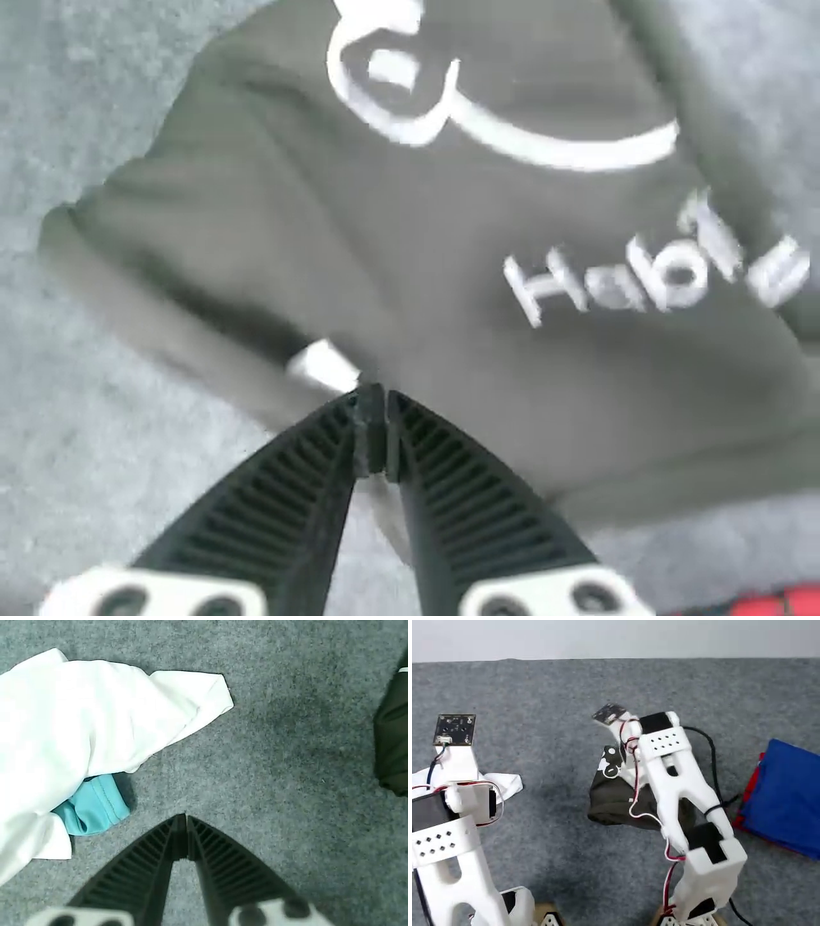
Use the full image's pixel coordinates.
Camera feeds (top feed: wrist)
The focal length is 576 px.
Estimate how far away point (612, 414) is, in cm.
18.6
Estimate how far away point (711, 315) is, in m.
0.176
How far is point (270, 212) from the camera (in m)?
0.158
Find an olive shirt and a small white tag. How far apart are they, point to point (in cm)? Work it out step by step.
Olive shirt: pixel (386, 245), depth: about 16.9 cm
Small white tag: pixel (327, 366), depth: about 16.9 cm
Offset across the image: about 3.9 cm
Depth offset = 16.9 - 16.9 = 0.0 cm
Total distance = sqrt(offset across the image^2 + depth offset^2) = sqrt(3.9^2 + 0.0^2) = 3.9 cm
